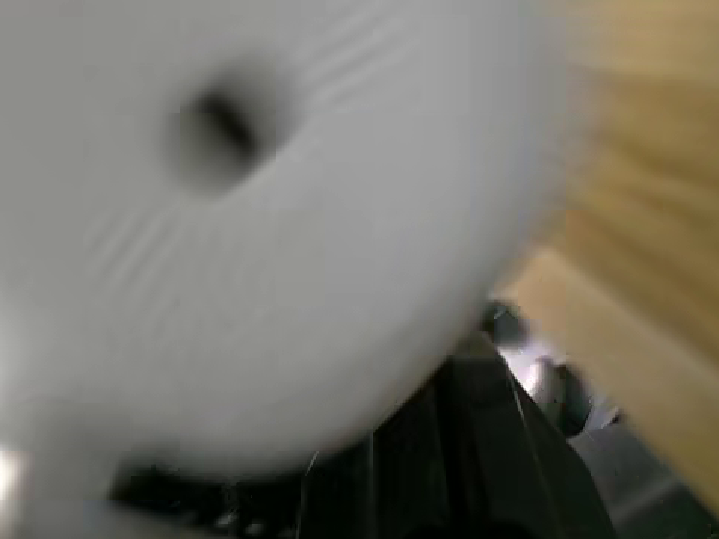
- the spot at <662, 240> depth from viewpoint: 34.0 cm
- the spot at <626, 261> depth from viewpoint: 36.2 cm
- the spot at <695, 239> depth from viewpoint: 31.9 cm
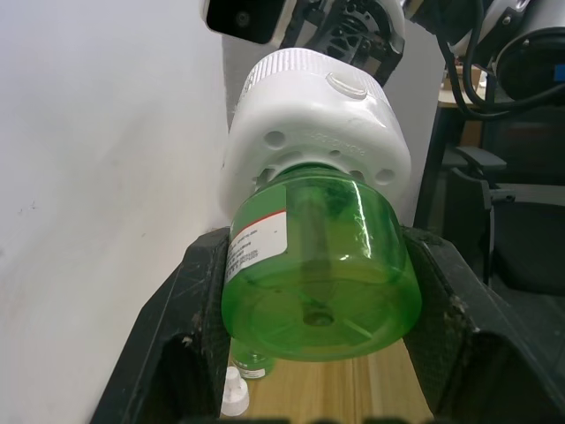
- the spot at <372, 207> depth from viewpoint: 7.4 cm
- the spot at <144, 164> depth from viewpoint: 36.5 cm
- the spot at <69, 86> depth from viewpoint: 25.7 cm
